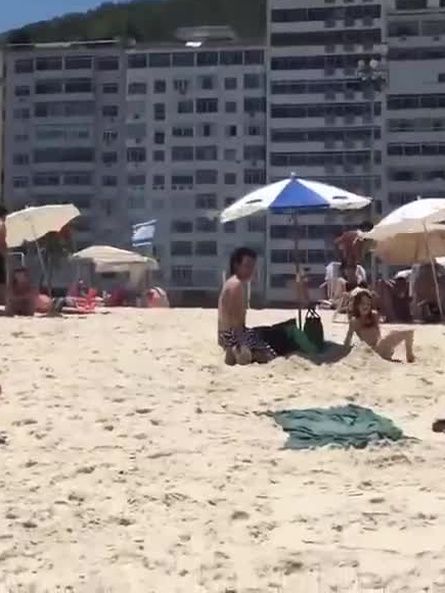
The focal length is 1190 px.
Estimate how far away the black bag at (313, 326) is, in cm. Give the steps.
Edges: (307, 307), (319, 352)
Actual size ≈ 40.4 cm
Size in the image = √((319 - 307)² + (352 - 307)²) = 47 px
Depth = focal length × actual size / size in the image = 1190 × 40.4 / 47 = 1022.9 cm
